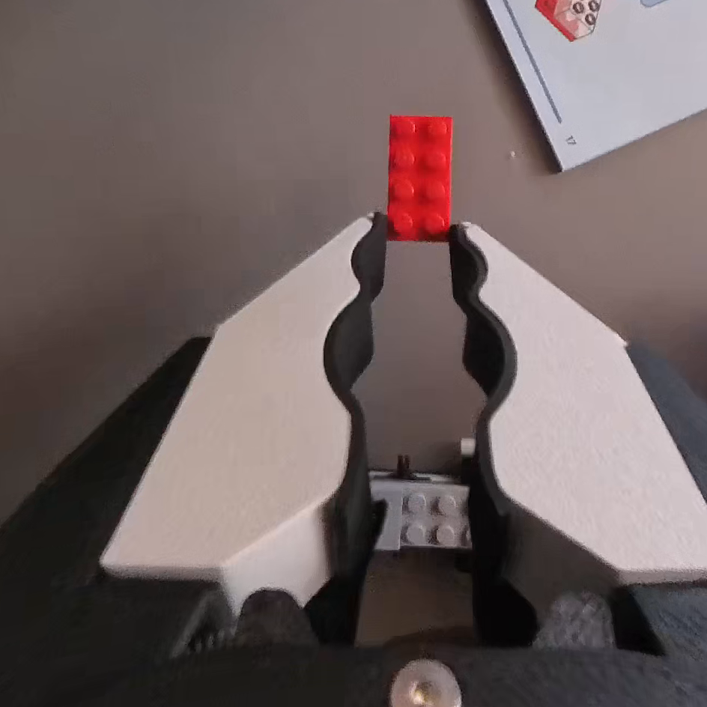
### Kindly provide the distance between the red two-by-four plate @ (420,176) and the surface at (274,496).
My estimate is 97 mm.

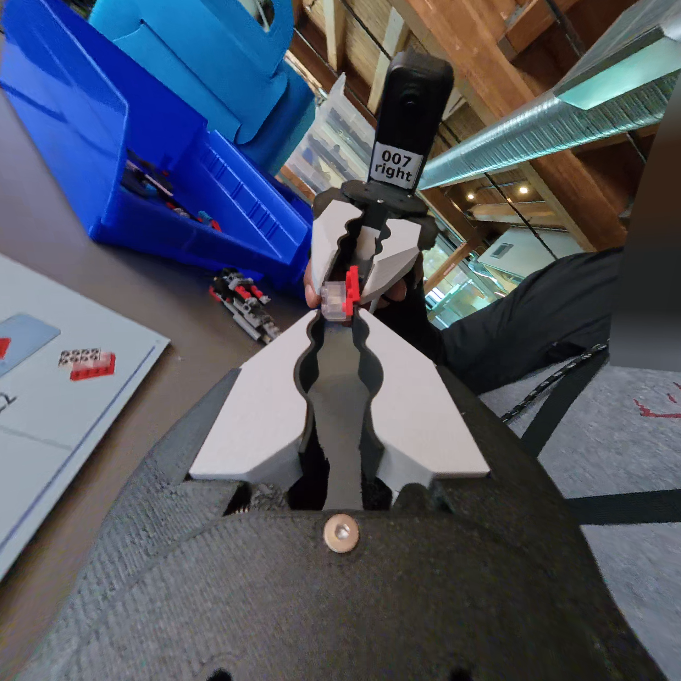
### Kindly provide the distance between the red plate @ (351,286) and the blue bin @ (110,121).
My estimate is 203 mm.

